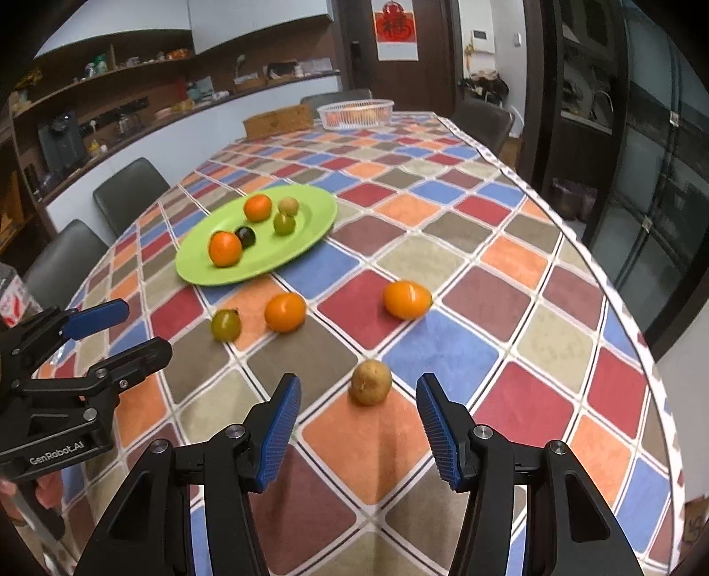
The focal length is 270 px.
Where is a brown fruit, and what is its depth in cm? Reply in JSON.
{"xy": [370, 384], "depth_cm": 15.9}
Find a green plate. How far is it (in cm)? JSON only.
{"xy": [271, 251], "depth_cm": 29.3}
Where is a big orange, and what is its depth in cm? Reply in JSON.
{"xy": [225, 244], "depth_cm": 26.2}
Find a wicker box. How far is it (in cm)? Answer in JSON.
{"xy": [291, 118], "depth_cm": 79.8}
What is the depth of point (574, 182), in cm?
151.2
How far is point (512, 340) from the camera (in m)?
0.19
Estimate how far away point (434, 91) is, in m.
1.74
